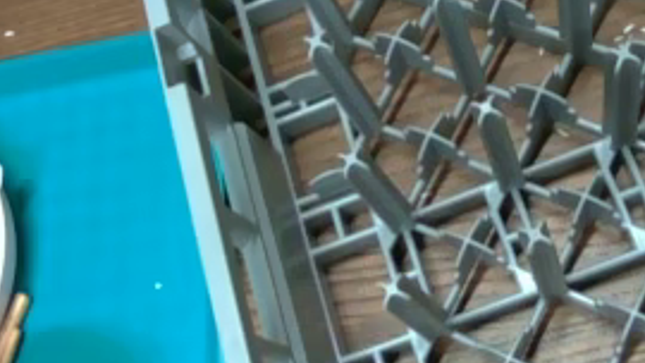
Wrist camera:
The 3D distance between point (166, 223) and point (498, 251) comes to 17.4 cm.
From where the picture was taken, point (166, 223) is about 41.3 cm away.
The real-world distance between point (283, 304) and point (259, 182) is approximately 5.6 cm.
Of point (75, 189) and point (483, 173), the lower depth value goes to point (483, 173).
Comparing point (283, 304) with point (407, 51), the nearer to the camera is point (283, 304).
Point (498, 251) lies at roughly 34.2 cm from the camera.
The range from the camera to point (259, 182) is 33.8 cm.
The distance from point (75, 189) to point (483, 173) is 22.4 cm.
